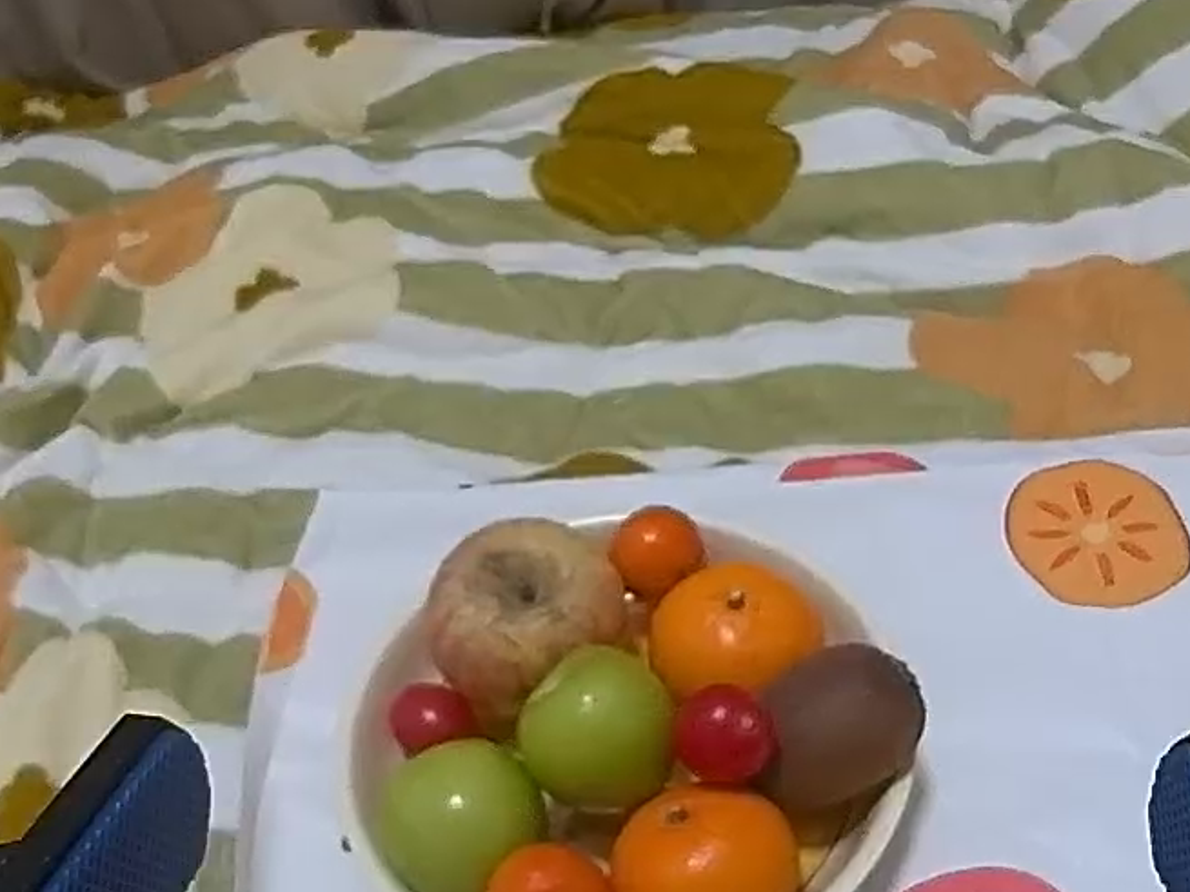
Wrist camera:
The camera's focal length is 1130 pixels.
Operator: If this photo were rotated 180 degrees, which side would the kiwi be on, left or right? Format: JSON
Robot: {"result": "left"}
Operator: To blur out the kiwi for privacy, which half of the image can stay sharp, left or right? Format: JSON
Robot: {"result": "left"}
